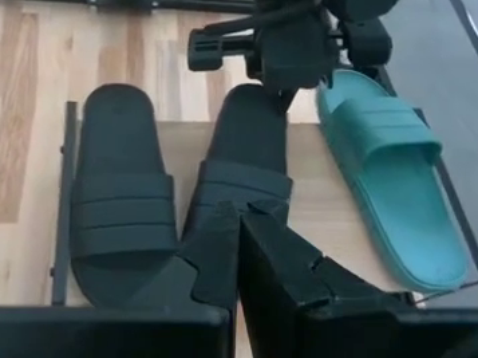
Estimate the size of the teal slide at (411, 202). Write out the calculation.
True size ≈ 26.3 cm
Edge pixels: (350, 71), (451, 288)
Size in the image = sqrt((451 - 350)^2 + (288 - 71)^2) = 239 px
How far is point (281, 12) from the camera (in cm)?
36.8
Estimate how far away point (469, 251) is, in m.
0.435
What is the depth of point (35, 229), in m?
0.552
